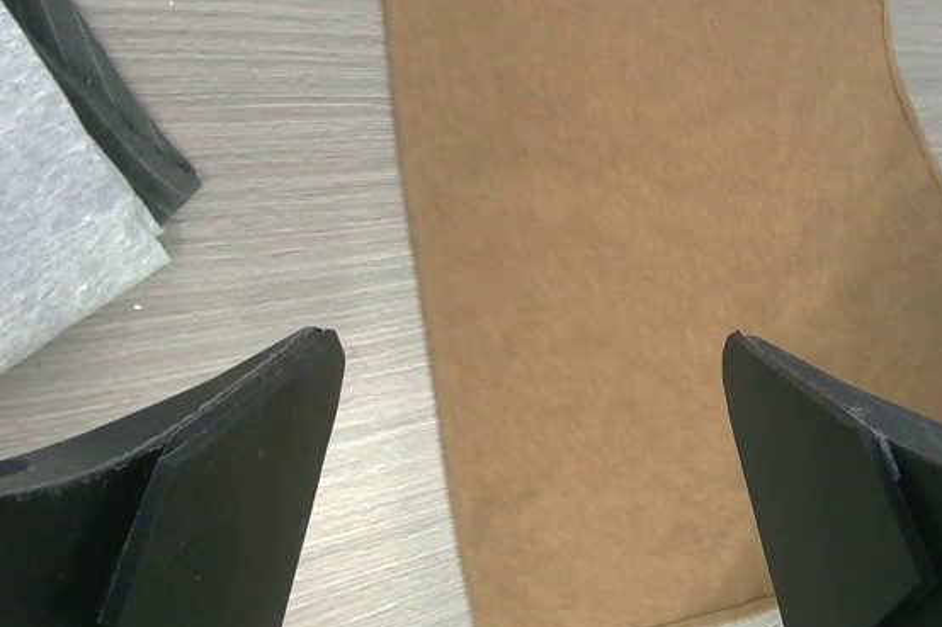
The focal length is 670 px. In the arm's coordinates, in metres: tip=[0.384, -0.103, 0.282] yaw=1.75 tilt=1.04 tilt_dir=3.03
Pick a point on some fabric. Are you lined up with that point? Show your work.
Fabric: pixel (655, 163)
Spot straight below the gripper: (334, 331)
Offset right in the image ≈ 0.224 m
Offset up in the image ≈ 0.121 m
Image right, in the arm's axes = (cos(yaw), sin(yaw)) = (cos(1.75), sin(1.75)) = (-0.178, 0.984)
Image up, in the arm's axes = (-sin(yaw), cos(yaw)) = (-0.984, -0.178)
Move = offset right · image right + offset up · image up = 0.224 · (-0.178, 0.984) + 0.121 · (-0.984, -0.178) = (-0.159, 0.199) m
New position = tip + move = (0.384, -0.103) + (-0.159, 0.199) = (0.225, 0.096) m
Length of the move = √((-0.159)² + 0.199²) = 0.255 m
Lined up (within 0.02 m)? 0.255 ≥ 0.02, so no
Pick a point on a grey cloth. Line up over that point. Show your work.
Grey cloth: pixel (77, 230)
Spot straight below the gripper: (334, 331)
Offset right in the image ≈ -0.121 m
Offset up in the image ≈ 0.046 m
Image right, in the arm's axes = (cos(yaw), sin(yaw)) = (cos(1.75), sin(1.75)) = (-0.178, 0.984)
Image up, in the arm's axes = (-sin(yaw), cos(yaw)) = (-0.984, -0.178)
Move = offset right · image right + offset up · image up = -0.121 · (-0.178, 0.984) + 0.046 · (-0.984, -0.178) = (-0.024, -0.127) m
New position = tip + move = (0.384, -0.103) + (-0.024, -0.127) = (0.360, -0.230) m
Length of the move = √((-0.024)² + (-0.127)²) = 0.129 m
Lined up before moving (within 0.02 m)? 0.129 ≥ 0.02, so no
